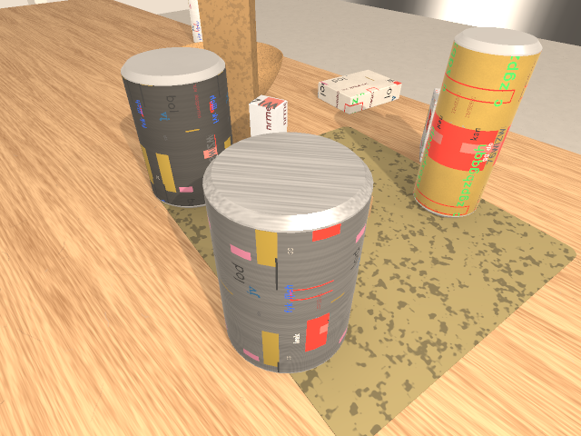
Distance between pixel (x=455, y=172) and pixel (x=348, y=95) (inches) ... 8.4
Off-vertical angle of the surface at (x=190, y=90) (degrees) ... 0
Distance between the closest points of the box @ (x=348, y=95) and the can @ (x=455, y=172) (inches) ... 6.3
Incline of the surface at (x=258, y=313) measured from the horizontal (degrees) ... 90
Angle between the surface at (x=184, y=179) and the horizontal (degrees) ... 90
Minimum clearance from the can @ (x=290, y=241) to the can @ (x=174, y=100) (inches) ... 3.6
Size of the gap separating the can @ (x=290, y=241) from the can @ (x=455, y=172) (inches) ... 4.7
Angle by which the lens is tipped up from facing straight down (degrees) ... 50
